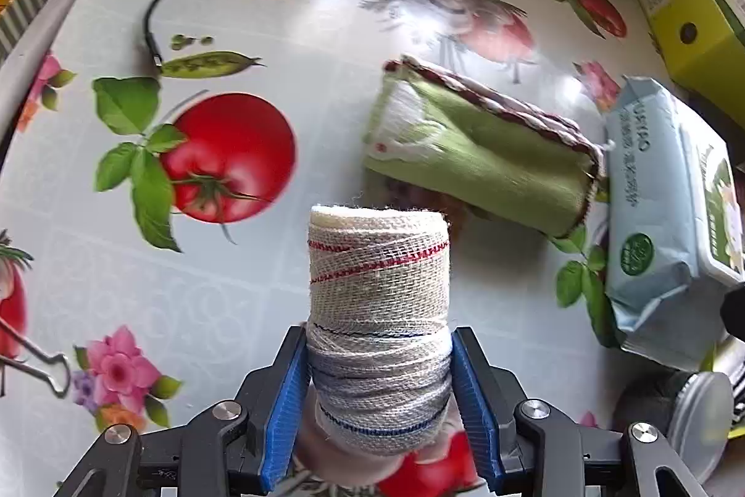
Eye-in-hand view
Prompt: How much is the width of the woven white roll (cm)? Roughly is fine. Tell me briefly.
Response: Maybe 4 cm.

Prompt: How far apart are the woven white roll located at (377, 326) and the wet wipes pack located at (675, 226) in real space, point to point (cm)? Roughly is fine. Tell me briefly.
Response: Just about 17 cm.

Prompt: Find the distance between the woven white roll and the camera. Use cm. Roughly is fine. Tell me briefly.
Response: Close to 10 cm.

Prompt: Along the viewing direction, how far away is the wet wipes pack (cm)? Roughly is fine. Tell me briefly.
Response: Looks like 15 cm.

